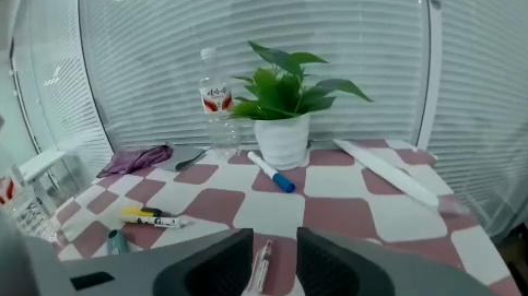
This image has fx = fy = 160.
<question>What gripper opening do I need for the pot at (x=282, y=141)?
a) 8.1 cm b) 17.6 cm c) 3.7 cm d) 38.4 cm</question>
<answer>a</answer>
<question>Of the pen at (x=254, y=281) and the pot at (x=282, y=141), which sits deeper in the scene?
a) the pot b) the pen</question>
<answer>a</answer>
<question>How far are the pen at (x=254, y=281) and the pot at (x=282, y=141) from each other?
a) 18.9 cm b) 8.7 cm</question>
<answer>a</answer>
